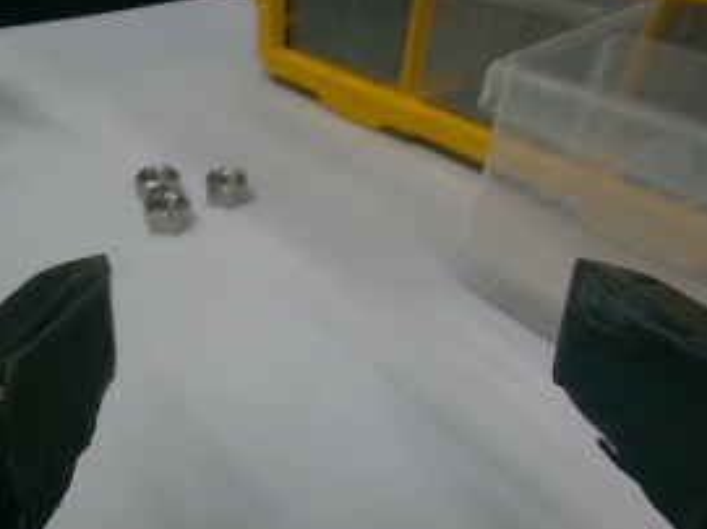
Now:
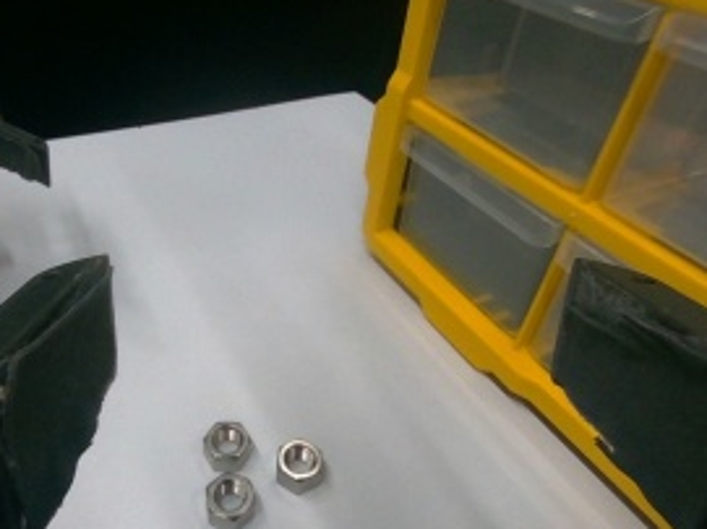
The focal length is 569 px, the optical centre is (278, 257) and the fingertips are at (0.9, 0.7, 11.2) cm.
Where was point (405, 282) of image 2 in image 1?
[303, 84]
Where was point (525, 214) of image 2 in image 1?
out of view
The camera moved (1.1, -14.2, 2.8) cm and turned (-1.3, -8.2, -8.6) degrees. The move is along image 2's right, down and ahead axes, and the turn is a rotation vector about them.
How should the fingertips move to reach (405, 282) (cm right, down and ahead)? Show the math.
Match in image 1: (303, 84)
Lens distortion: small
With the camera's turn undone = (303, 84) rotated by (1.3, 8.2, 8.6) degrees = (413, 78)
Parallax in y = 78 - 282 = -204 px
Pixels from centre = 78 - 257 = -179 px
Depth = (focal length × move down - pixels from centre × move ahead) / parallax = (569 × (-14.2) - (-179) × 2.8) / (-204) = (-8079.8 - (-501.2)) / (-204) = -7578.6 / (-204) = 37.1 cm
Right of the camera = (x - centre x) × depth / focal length = (405 - 278) × 37.1 / 569 = 8.3 cm
Down from the camera = (y - centre y) × depth / focal length = (282 - 257) × 37.1 / 569 = 1.6 cm
Offset = (right, down, depth) - fingertips = (8.3, 1.6, 37.1) - (0.9, 0.7, 11.2) = (7.4, 0.9, 25.9) cm
If I closed now, would that point be between the fingertips? no
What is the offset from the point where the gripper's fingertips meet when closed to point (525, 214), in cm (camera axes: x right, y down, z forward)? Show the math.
Match in image 1: out of view, so can't triangulate
Depth ≈ 27.4 cm
Right of the camera = (x - centre x) × depth / focal length = (525 - 278) × 27.4 / 569 = 11.9 cm
Down from the camera = (y - centre y) × depth / focal length = (214 - 257) × 27.4 / 569 = -2.1 cm
Offset = (right, down, depth) - fingertips = (11.9, -2.1, 27.4) - (0.9, 0.7, 11.2) = (11.0, -2.8, 16.2) cm
If I closed now, would that point be between the fingertips? no
